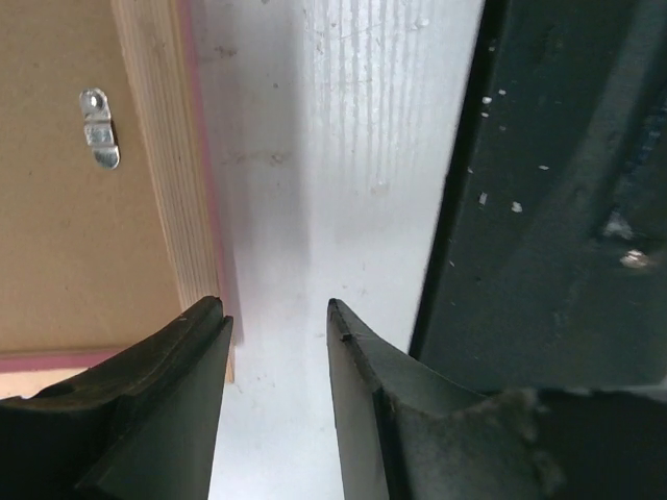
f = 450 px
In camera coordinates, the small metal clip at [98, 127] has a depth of 126 millimetres.
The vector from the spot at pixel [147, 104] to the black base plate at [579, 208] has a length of 155 millimetres.
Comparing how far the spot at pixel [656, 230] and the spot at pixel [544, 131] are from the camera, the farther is the spot at pixel [656, 230].
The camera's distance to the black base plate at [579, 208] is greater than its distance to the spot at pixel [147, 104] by 60 millimetres.
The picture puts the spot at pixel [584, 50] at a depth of 142 millimetres.
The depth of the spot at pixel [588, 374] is 236 millimetres.
